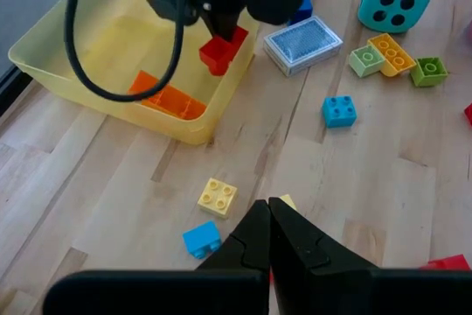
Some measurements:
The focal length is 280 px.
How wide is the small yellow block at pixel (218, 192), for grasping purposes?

3 cm.

